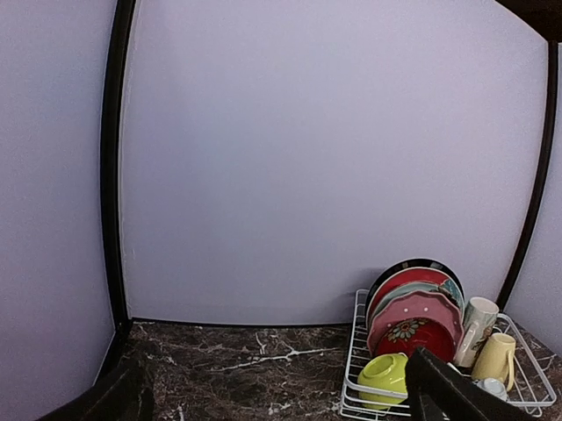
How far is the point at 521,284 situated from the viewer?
30.58 inches

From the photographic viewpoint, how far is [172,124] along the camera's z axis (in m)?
0.54

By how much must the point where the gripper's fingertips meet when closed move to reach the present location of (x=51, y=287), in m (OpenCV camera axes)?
(-0.307, 0.050, 0.235)

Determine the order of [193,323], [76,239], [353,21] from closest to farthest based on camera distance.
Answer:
[76,239], [353,21], [193,323]

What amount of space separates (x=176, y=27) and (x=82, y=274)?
0.49 meters

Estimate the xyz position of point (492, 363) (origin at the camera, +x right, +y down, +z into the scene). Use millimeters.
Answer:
(432, 300, 432)

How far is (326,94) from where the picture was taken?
56.6 cm

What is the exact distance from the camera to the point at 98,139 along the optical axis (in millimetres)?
485

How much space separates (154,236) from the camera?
59.4cm

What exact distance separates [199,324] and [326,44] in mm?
677

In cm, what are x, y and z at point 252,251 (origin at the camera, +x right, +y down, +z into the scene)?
(-4.4, 8.4, 63.7)

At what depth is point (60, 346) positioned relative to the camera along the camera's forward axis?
0.33m

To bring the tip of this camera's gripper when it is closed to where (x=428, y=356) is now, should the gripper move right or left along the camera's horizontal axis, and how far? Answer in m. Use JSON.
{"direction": "right", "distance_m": 0.047}

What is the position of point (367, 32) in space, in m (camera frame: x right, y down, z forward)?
(0.199, -0.377, 0.538)

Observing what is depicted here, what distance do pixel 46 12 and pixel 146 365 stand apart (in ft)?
1.91

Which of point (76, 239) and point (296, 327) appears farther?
point (296, 327)

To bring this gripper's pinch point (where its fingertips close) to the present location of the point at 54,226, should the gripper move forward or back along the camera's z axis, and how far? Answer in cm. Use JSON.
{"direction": "forward", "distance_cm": 25.1}

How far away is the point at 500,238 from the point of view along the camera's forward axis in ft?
2.49

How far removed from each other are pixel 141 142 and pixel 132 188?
0.09 meters

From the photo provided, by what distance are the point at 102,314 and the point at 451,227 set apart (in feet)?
2.84

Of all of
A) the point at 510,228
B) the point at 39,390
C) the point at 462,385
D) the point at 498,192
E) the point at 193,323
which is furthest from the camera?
the point at 510,228

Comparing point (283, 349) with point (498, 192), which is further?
point (498, 192)

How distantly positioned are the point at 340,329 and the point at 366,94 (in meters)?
0.54

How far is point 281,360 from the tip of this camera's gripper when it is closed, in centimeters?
53.0

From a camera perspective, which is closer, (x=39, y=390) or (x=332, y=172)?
(x=39, y=390)

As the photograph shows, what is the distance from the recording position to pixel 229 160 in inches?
22.67

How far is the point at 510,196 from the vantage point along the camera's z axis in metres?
0.72
